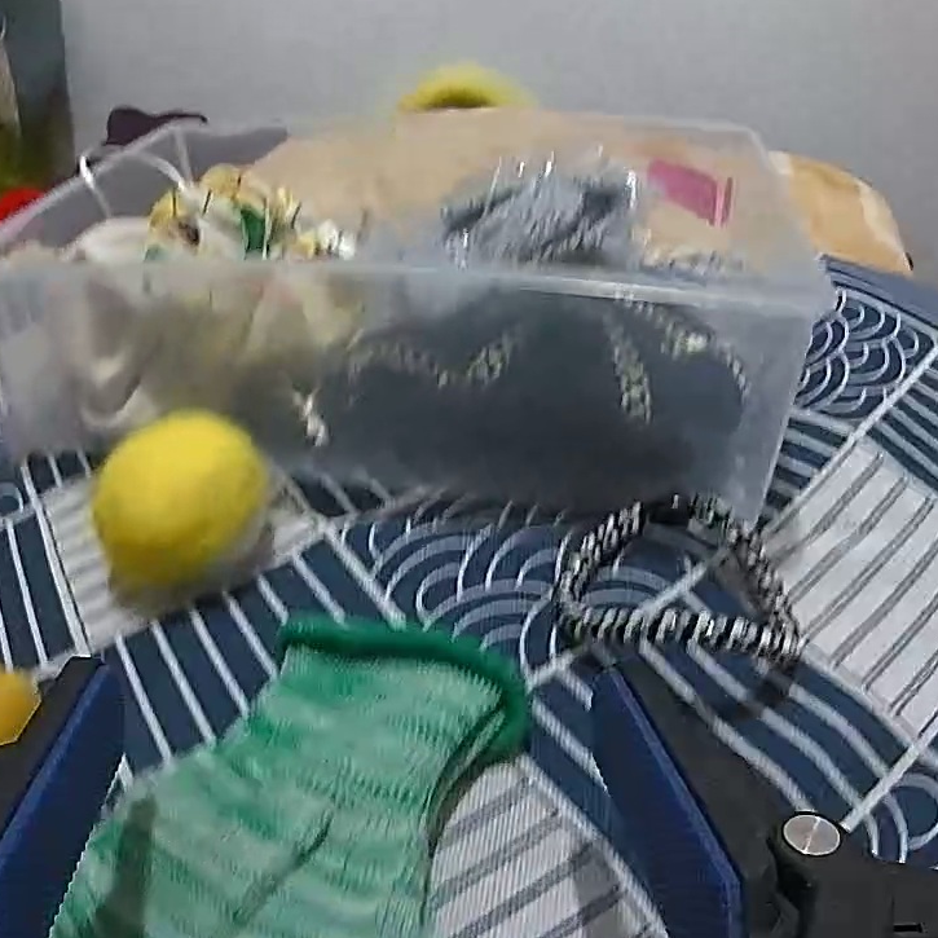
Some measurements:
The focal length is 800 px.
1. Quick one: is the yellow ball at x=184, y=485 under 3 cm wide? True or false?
false
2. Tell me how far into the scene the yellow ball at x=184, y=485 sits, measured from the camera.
About 7.5 in from the camera.
